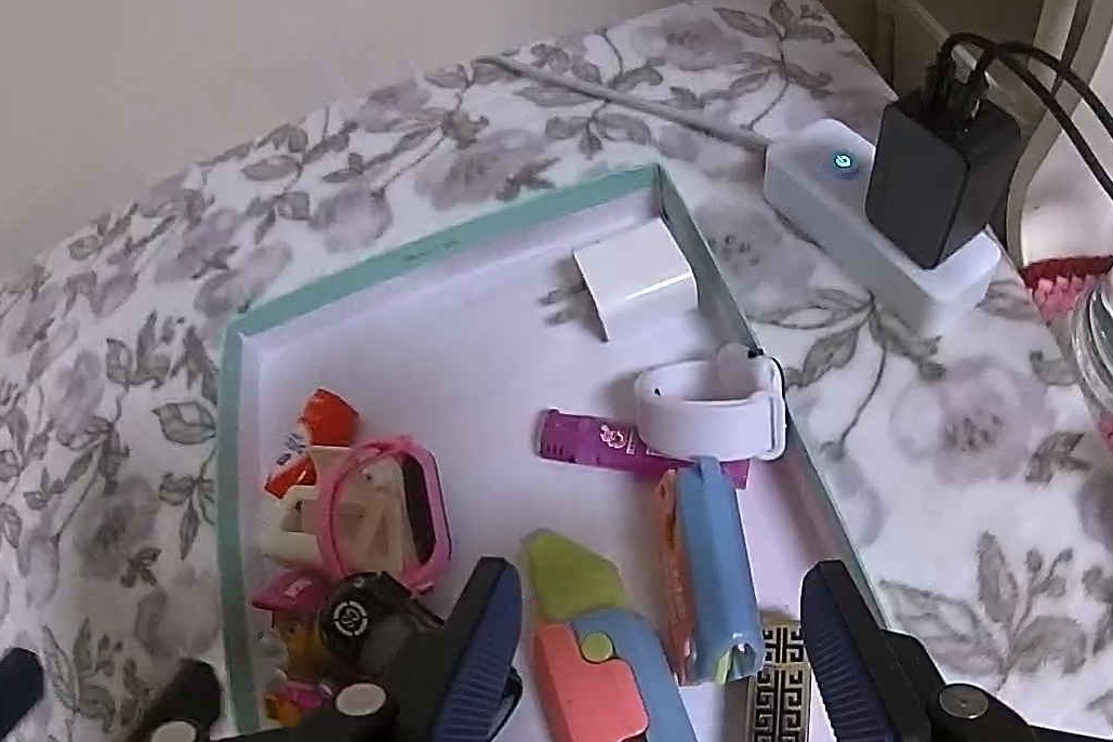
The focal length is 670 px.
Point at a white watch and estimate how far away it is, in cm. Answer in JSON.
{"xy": [724, 403], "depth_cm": 21.6}
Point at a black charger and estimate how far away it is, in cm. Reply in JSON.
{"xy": [945, 145], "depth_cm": 20.2}
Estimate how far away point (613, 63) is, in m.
0.396
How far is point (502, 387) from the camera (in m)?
0.281
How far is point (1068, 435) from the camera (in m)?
0.243
